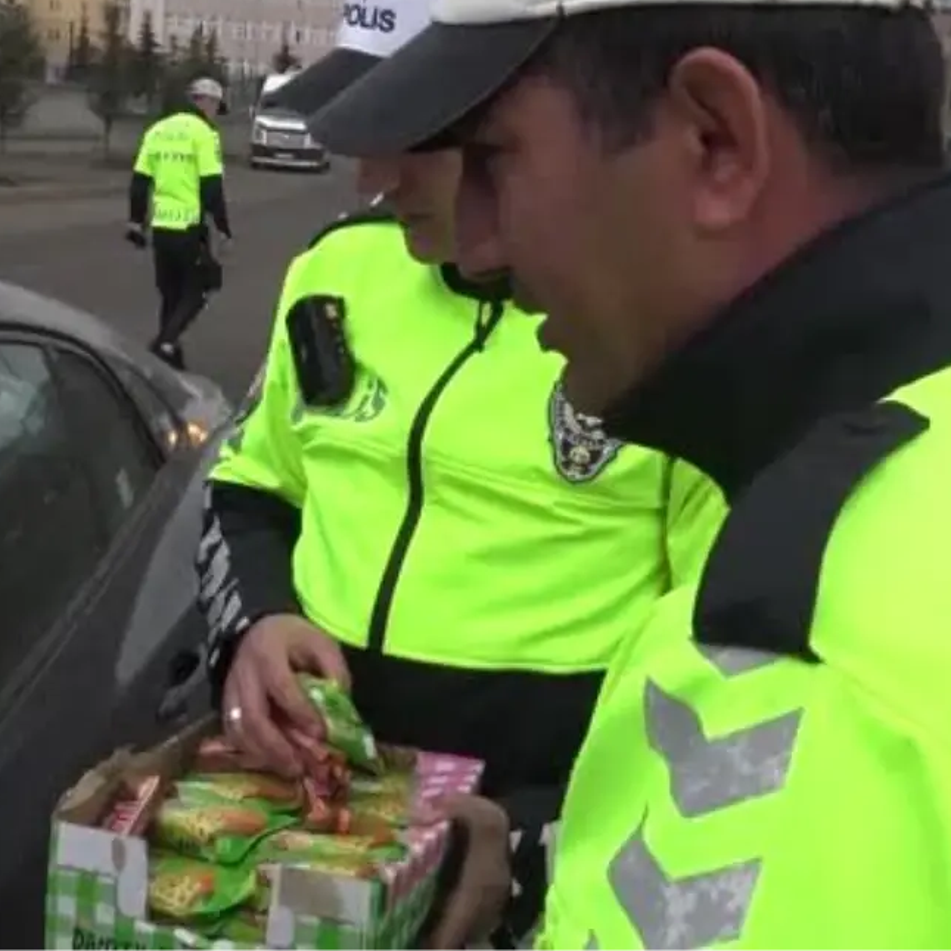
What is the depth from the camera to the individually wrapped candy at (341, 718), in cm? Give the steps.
Edge pixels: (312, 675), (370, 773)
Real span parallel to the image plane ≈ 11.4 cm
Apparent span = sqrt((370 - 312)^2 + (773 - 675)^2) = 114 px
Focal length ≈ 1900 px
Distance from the camera = focal length * real span / apparent span = 1900 * 11.4 / 114 = 190.0 cm
